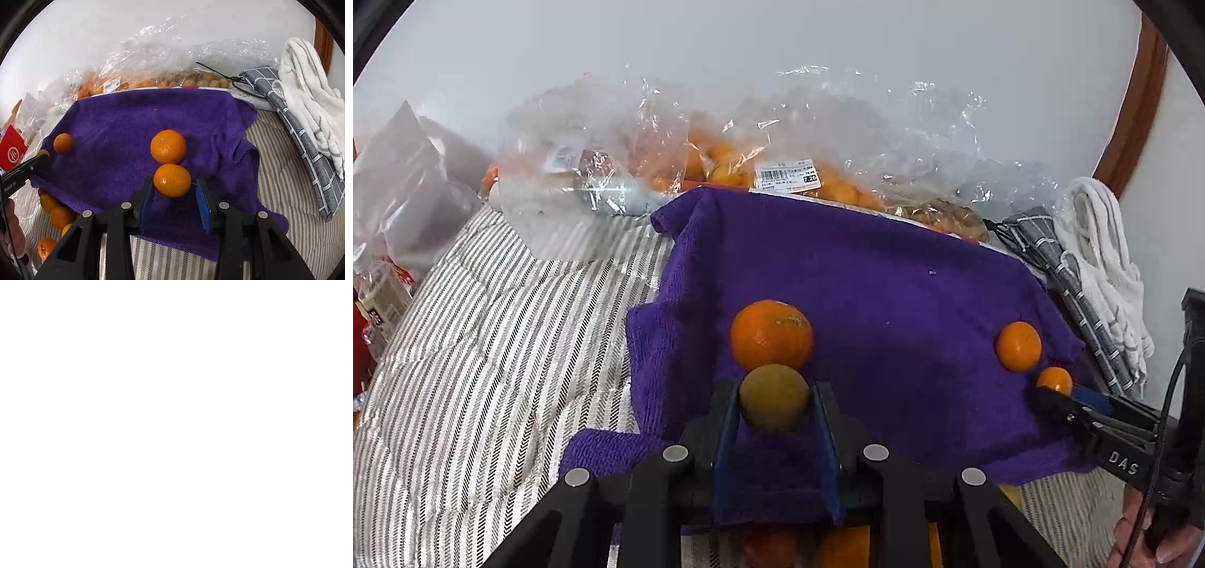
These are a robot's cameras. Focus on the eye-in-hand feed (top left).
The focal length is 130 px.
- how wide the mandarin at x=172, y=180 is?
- 3.2 centimetres
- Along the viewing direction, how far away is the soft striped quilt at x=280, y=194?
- Roughly 11.5 centimetres from the viewpoint.
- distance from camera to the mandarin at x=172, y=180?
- Depth: 10.3 centimetres.
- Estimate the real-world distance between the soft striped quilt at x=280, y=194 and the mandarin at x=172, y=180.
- The distance is about 13.4 centimetres.
